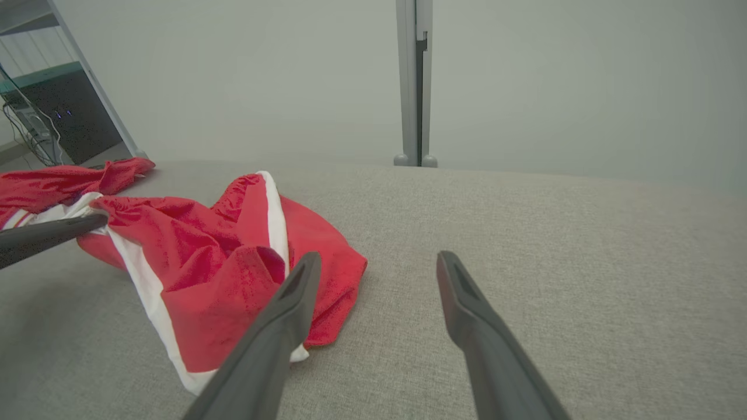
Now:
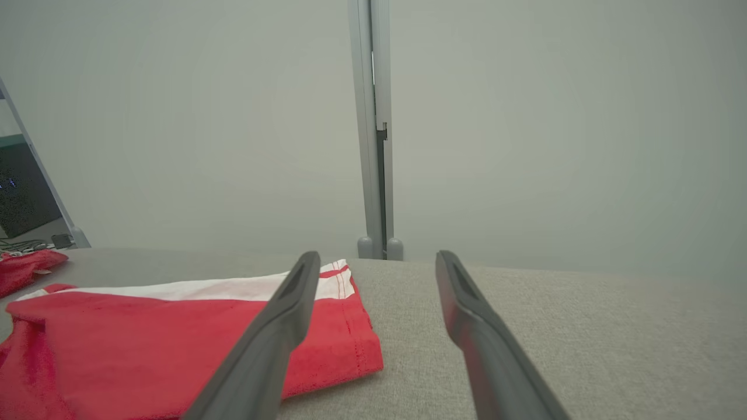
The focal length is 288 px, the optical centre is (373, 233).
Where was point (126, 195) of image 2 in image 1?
[181, 116]
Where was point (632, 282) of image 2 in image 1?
[648, 184]
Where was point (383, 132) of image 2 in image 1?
[423, 42]
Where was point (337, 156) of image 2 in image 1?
[375, 70]
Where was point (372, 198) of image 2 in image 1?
[409, 114]
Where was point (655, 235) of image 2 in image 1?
[694, 154]
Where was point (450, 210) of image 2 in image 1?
[486, 126]
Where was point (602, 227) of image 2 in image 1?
[640, 144]
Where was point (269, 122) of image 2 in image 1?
[309, 36]
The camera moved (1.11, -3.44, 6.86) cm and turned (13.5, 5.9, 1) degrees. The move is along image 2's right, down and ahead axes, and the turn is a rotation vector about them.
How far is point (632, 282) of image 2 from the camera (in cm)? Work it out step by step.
In image 1: (648, 184)
Lens distortion: too large to triangulate
Estimated depth ~ 31.1 cm
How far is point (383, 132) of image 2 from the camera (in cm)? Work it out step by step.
In image 1: (423, 42)
Lens distortion: small
Without the rotation = (423, 42) rotated by (-13.5, -5.9, -1) degrees = (387, 129)
Parallax in x = 387 - 383 = 4 px, too small to triangulate
Estimated depth ~ 59.6 cm
